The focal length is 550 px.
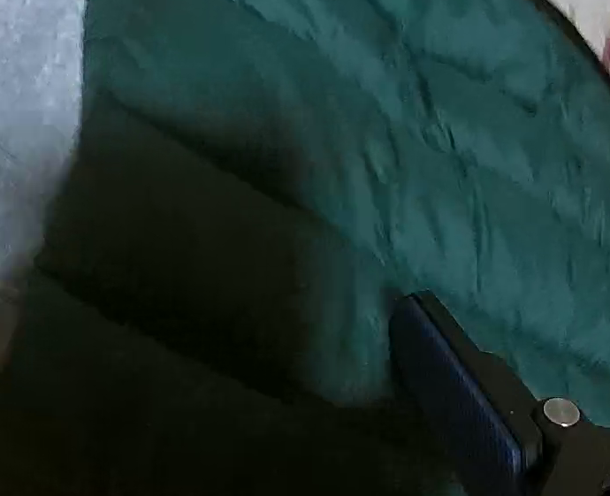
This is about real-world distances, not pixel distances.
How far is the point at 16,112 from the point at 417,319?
15.0cm

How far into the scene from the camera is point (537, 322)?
14.6cm

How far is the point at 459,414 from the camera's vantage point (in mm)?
92

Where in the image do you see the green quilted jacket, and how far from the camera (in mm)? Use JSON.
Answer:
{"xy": [491, 104], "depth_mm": 169}

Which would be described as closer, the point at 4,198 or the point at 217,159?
the point at 217,159

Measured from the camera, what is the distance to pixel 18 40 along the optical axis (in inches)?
6.75

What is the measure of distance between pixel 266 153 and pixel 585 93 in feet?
0.461

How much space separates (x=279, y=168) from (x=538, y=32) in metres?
0.121

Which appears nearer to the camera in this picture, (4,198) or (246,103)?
(246,103)

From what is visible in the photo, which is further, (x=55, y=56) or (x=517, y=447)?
(x=55, y=56)

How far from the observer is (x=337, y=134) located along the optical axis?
0.452ft

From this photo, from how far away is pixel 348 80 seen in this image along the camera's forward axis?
0.147 metres

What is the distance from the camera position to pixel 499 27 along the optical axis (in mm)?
174

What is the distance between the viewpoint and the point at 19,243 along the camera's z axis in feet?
0.530

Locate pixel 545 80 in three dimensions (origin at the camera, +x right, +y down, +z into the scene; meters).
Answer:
(0.093, -0.056, 0.183)

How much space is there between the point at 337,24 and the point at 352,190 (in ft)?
0.160

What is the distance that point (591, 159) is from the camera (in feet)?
0.601

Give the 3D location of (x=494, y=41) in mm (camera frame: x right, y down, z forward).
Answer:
(70, -68, 175)
